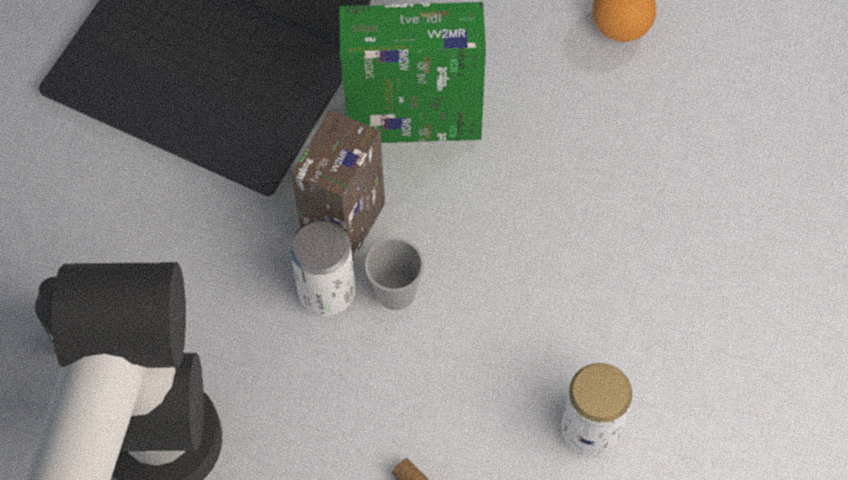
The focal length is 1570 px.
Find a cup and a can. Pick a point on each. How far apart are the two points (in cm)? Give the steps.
Cup: at (394, 272), depth ≈ 180.8 cm
Can: at (323, 267), depth ≈ 168.8 cm
Gap in the image plane ≈ 7.5 cm
Depth gap = 180.8 - 168.8 = 12.0 cm
Distance = √(gap in the image plane² + depth gap²) = √(7.5² + 12.0²) = 14.2 cm
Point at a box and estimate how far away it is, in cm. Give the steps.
Pixel: (415, 69)
Edge pixels: (342, 75), (484, 70)
Size in pixels = √((484 - 342)² + (75 - 70)²) = 142 px
Actual size ≈ 16.0 cm
Depth = focal length · actual size / size in pixels = 1570 · 16.0 / 142 = 176.9 cm
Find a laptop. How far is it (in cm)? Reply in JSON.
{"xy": [207, 78], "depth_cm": 192.1}
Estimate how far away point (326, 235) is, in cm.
170.4
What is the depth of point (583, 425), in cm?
163.6
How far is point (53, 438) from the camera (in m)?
1.483
